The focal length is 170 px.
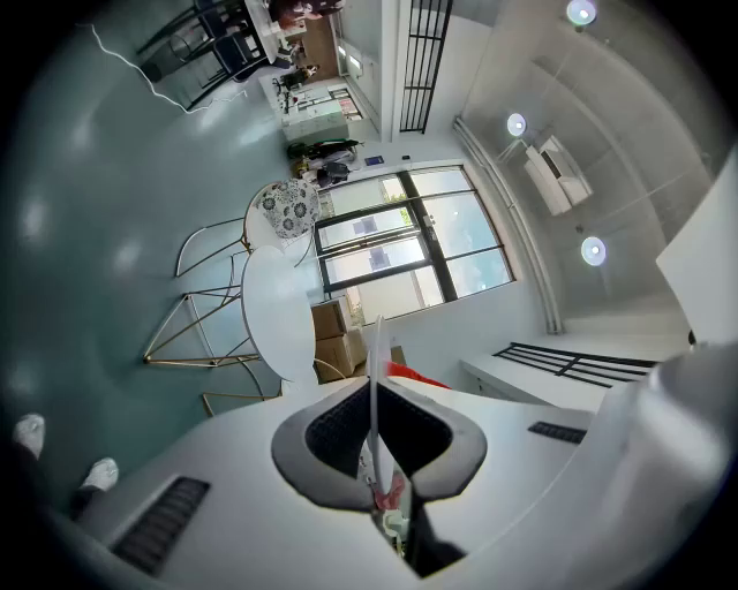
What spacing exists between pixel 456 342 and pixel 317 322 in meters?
2.598

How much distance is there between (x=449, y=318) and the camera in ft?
10.452

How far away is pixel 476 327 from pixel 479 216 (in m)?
2.765

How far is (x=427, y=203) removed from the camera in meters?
3.790

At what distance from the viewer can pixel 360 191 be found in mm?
3890

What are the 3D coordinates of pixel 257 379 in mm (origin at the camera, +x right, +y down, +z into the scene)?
(-851, 656, 1102)

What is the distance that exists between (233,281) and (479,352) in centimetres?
398.9

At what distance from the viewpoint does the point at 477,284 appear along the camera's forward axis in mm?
3532

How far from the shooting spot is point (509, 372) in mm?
2021

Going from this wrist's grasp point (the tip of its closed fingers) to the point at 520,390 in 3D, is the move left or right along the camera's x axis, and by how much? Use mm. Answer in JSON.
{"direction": "right", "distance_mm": 1772}

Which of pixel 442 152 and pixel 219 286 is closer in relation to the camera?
pixel 219 286

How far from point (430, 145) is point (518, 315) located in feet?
15.377

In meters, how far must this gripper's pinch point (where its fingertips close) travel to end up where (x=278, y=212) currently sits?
1.135

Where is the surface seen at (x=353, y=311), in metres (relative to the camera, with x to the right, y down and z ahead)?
(-0.351, 0.381, 3.522)

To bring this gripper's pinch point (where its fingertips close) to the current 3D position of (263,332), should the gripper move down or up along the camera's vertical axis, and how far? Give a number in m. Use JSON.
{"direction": "down", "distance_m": 0.050}

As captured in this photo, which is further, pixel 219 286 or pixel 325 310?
pixel 325 310

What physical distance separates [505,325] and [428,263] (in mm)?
2160

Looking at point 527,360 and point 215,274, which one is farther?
point 527,360

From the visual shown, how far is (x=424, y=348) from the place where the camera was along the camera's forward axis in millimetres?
3125

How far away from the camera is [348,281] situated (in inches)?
140.27

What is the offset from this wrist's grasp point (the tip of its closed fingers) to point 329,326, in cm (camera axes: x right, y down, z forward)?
(-54.1, 38.1, 207.6)

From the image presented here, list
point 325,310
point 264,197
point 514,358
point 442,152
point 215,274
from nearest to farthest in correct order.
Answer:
point 264,197, point 215,274, point 325,310, point 514,358, point 442,152

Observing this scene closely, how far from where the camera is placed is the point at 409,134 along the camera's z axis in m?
3.649

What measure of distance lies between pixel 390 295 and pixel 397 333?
810 mm

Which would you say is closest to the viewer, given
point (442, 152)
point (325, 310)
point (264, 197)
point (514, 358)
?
point (264, 197)

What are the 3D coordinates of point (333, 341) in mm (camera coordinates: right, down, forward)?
(-473, 627, 2170)

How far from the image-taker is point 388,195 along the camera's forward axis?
3.865m
